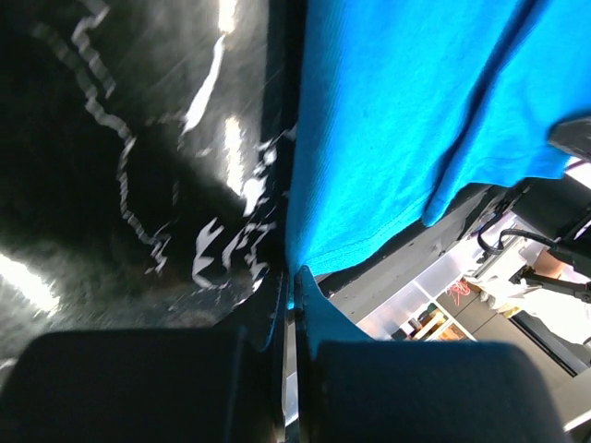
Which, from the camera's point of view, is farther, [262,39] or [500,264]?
[500,264]

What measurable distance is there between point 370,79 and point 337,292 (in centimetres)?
16.3

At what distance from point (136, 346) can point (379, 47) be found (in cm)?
8.8

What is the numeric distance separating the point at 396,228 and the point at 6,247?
16.6 cm

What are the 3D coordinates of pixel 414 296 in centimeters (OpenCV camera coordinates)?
(17.2, 10.6, 52.8)

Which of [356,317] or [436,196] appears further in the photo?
[356,317]

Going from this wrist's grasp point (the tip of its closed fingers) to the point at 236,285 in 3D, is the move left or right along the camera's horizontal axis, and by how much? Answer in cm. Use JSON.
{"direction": "left", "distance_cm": 2.1}

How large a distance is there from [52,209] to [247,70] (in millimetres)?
47

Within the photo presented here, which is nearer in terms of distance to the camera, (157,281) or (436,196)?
(157,281)

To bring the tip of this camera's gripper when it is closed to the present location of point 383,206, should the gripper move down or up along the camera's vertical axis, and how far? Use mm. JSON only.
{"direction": "up", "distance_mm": 28}

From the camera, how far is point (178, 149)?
76 mm

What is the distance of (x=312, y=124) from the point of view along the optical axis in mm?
93

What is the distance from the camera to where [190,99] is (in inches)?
2.76

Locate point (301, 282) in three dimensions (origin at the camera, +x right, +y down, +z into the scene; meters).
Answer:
(0.001, 0.019, 0.116)

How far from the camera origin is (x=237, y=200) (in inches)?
4.01

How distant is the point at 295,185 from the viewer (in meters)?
0.109

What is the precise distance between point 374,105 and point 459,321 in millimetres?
4505

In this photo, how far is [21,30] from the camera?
0.047 meters

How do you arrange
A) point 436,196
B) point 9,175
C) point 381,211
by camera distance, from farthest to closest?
point 436,196, point 381,211, point 9,175

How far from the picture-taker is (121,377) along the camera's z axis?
3.1 cm

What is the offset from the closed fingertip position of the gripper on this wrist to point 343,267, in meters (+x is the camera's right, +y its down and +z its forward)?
(0.024, 0.001, 0.027)

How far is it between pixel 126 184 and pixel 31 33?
0.031 m

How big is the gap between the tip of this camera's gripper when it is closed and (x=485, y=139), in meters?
0.127

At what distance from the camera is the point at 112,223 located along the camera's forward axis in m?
0.078

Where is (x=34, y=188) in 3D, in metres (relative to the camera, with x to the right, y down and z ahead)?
(-0.046, -0.006, 0.062)

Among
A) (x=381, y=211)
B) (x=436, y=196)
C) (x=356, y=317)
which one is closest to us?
(x=381, y=211)

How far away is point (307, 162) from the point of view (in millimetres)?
103
